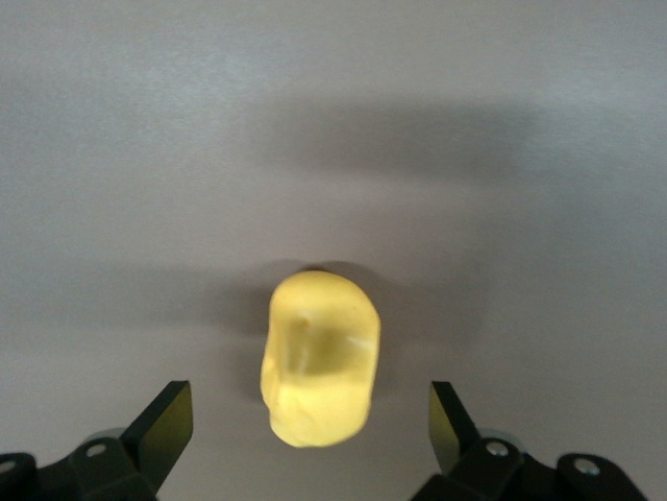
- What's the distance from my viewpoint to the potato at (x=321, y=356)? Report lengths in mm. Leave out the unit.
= 167
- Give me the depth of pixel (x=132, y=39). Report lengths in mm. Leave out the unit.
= 174
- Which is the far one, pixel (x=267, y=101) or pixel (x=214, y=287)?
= pixel (x=214, y=287)
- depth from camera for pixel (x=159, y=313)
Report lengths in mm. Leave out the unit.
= 215
